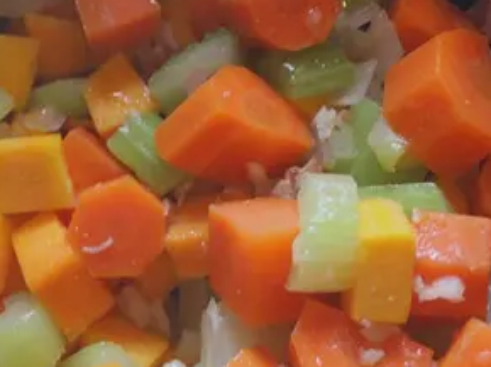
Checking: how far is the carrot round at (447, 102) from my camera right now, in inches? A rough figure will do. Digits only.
10
